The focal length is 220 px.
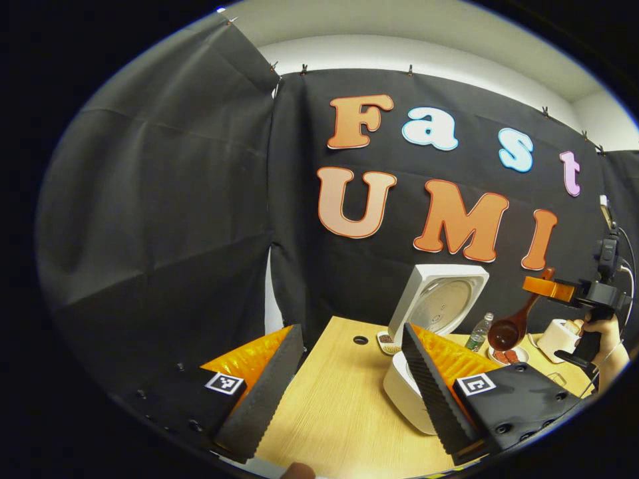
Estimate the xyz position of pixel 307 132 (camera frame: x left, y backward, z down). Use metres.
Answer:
(0.068, -0.839, -0.537)

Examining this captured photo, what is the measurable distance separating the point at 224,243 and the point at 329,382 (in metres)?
0.574

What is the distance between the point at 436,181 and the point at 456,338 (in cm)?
71.7

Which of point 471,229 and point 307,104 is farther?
point 307,104

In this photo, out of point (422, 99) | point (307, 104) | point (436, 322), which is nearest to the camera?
point (436, 322)

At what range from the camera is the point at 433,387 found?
0.066 metres

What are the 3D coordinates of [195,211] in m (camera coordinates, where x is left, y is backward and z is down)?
(0.358, -0.530, -0.091)

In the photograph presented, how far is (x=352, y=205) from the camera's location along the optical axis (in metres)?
0.808

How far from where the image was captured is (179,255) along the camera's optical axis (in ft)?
1.571

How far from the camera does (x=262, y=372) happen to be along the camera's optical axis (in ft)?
0.284

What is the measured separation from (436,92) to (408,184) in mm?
536

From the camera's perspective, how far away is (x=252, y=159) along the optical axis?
772 mm

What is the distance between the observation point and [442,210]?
0.670 m

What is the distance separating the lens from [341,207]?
2.722ft

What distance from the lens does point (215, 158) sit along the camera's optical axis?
22.62 inches

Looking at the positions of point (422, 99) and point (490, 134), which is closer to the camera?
point (490, 134)

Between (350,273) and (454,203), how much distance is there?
523 mm

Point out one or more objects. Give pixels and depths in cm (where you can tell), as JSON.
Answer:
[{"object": "wooden table", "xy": [337, 406]}, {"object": "white rice cooker", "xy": [405, 398], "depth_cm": 29.9}, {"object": "small dish", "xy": [385, 340], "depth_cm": 65.4}]
